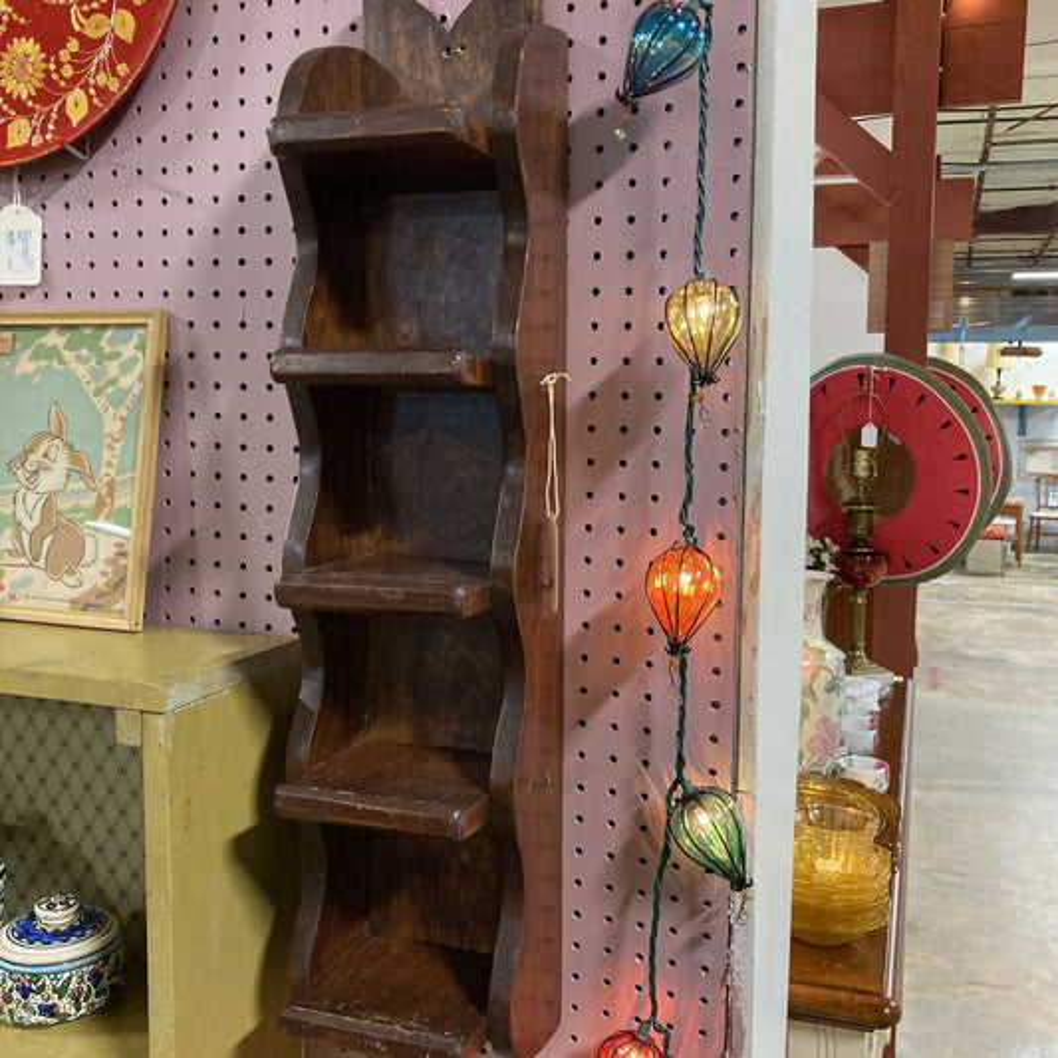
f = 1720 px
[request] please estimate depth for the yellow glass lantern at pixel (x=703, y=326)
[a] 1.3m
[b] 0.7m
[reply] [a]
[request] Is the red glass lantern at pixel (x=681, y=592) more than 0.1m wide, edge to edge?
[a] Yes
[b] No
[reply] [b]
